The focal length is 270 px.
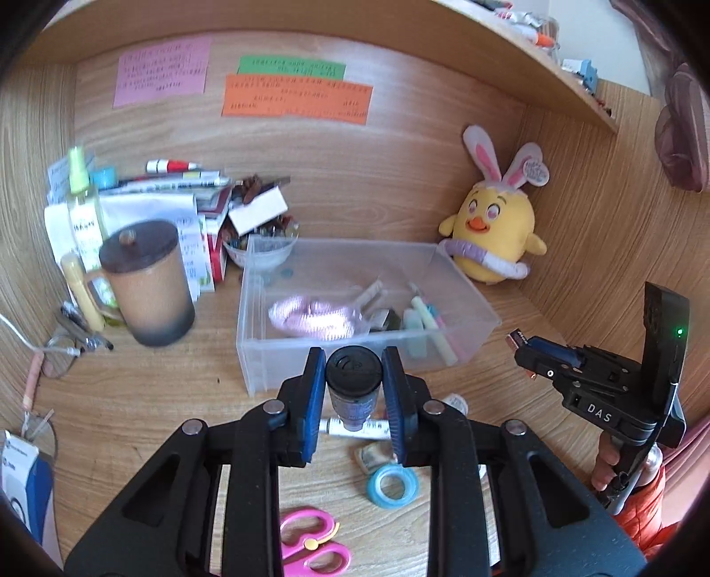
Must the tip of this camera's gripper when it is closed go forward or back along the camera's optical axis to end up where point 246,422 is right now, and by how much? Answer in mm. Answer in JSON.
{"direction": "back", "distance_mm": 64}

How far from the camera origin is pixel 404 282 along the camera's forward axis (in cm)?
40.2

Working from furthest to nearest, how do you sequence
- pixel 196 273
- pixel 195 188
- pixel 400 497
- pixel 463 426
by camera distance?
1. pixel 196 273
2. pixel 195 188
3. pixel 400 497
4. pixel 463 426

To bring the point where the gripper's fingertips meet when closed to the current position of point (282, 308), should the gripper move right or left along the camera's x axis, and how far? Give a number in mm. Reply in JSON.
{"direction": "left", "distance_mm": 54}

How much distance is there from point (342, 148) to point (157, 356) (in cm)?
37.1

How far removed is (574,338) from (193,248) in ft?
1.920

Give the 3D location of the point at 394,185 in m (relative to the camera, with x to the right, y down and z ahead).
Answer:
(0.066, -0.171, 0.436)

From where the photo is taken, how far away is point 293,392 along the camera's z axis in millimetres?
87

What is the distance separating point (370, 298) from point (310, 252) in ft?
0.332

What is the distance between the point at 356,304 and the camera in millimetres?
351

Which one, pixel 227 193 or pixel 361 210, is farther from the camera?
pixel 361 210

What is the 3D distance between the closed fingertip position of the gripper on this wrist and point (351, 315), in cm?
8.1

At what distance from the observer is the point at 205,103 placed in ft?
0.867

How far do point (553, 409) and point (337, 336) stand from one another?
0.296 meters

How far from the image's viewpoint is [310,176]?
38.6 centimetres

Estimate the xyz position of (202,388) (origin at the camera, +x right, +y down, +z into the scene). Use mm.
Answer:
(-146, 98, 219)

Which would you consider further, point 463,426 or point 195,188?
point 195,188

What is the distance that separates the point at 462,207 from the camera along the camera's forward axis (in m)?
0.459

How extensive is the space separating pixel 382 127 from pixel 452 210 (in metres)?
0.223

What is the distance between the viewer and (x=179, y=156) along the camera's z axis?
0.972 feet

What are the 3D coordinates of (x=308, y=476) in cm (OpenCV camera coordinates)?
(-3.8, 15.2, 17.8)

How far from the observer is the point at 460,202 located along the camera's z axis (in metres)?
0.494

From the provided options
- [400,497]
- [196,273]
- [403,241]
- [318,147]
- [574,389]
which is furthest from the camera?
[403,241]

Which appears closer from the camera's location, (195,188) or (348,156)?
(195,188)

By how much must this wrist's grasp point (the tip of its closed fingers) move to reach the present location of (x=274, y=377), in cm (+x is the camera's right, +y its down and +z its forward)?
(-7.0, 4.5, 9.2)

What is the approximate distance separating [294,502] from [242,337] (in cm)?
13.6

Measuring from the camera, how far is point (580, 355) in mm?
183
